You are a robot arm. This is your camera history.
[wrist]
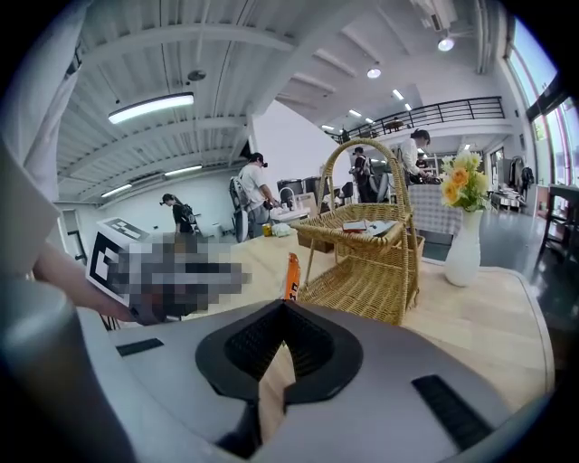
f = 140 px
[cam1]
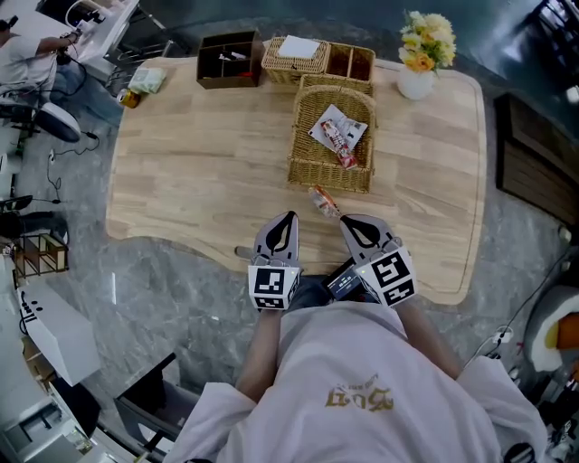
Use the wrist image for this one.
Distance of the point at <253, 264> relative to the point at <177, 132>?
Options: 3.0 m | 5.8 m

3.0 m

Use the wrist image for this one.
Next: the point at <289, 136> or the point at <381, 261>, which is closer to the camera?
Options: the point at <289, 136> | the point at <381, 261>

the point at <381, 261>

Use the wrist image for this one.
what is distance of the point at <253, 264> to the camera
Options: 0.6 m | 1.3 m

0.6 m

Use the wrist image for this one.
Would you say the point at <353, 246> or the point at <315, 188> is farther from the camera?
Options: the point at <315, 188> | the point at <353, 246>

the point at <315, 188>

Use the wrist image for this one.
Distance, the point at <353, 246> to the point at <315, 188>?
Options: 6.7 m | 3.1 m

3.1 m

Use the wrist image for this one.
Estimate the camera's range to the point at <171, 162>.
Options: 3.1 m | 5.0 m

3.1 m

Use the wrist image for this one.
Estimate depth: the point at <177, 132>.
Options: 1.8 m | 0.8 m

1.8 m

